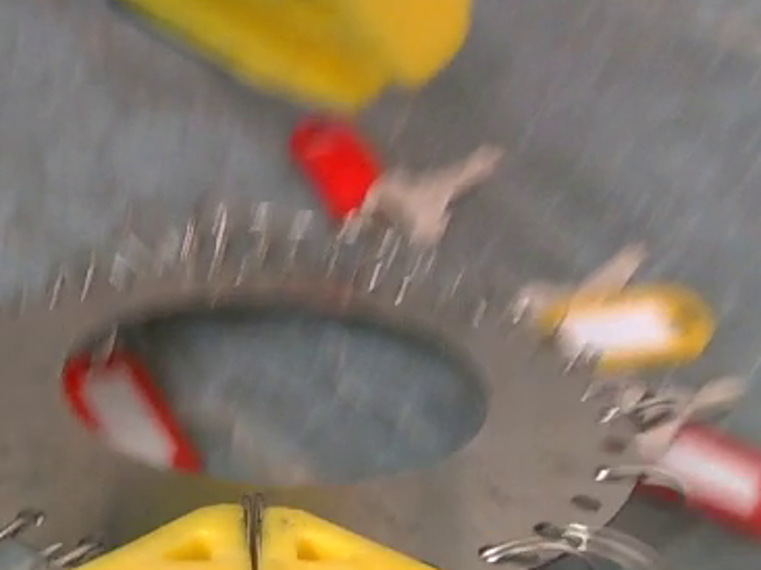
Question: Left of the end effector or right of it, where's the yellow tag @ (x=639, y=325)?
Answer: right

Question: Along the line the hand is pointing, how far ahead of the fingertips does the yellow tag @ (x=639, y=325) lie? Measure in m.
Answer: 0.120m

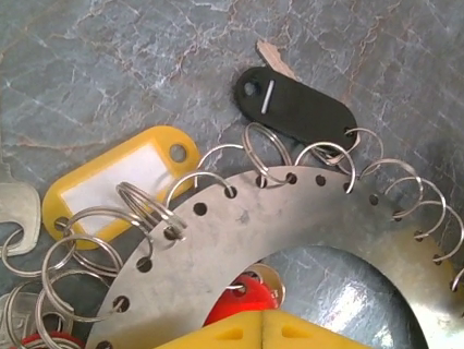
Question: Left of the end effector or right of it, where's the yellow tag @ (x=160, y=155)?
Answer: left

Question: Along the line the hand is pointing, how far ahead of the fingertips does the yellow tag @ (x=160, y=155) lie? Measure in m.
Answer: 0.050m

